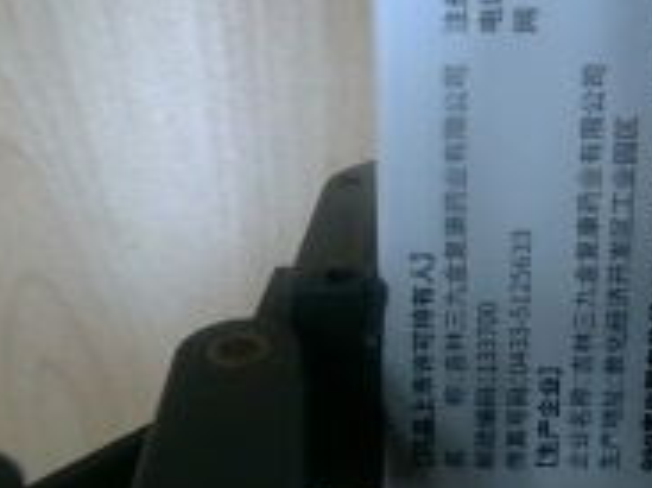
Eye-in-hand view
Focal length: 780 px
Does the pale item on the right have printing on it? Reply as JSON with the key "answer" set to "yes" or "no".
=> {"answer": "yes"}
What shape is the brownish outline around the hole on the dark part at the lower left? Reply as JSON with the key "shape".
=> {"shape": "round"}
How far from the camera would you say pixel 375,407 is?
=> 0.078 metres.
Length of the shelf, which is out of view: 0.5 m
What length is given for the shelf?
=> The shelf's length is given as 0.5 m.
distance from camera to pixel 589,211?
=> 0.067 metres.
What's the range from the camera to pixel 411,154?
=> 0.069 metres.
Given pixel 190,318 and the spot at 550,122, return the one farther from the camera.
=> Pixel 190,318.
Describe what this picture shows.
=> A dark gripper-like part with a ring-edged hole sits over a light wood-grain surface, next to a whitish item printed with sideways Chinese text and numbers.
